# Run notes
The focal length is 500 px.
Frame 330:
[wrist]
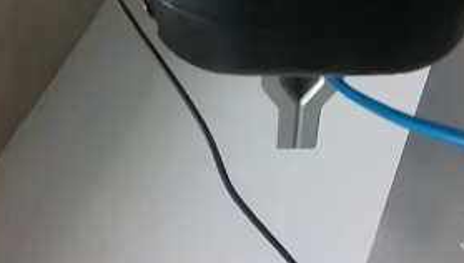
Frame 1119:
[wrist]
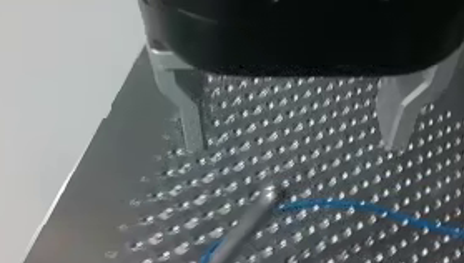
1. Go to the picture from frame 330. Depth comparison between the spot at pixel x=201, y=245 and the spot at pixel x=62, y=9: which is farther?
The spot at pixel x=62, y=9 lies farther out.
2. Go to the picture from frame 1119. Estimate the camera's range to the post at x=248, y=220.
It's about 0.25 m away.
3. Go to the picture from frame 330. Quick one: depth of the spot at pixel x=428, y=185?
Estimated at 0.28 m.
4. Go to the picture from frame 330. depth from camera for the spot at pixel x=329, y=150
It's 1.22 m away.
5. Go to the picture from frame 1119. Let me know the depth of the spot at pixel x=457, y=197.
The depth is 0.46 m.
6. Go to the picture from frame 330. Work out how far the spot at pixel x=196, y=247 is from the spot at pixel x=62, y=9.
About 1.55 m.
